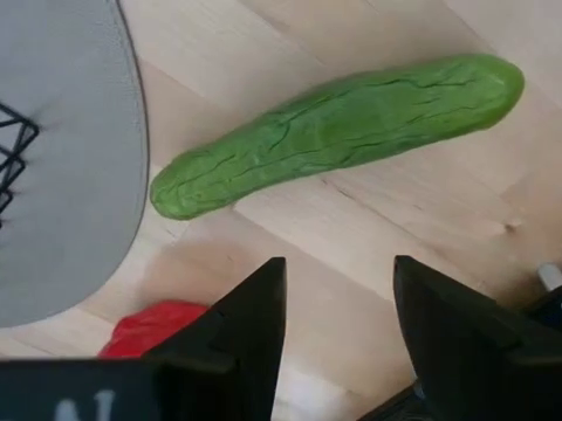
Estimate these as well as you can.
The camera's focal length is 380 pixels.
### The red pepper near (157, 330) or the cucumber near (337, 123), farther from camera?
the red pepper

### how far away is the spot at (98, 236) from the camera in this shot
approximately 23.8 cm

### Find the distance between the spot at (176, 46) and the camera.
approximately 17.6 cm

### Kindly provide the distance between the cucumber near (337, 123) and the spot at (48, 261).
approximately 21.9 cm

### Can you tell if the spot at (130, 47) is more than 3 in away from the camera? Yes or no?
yes

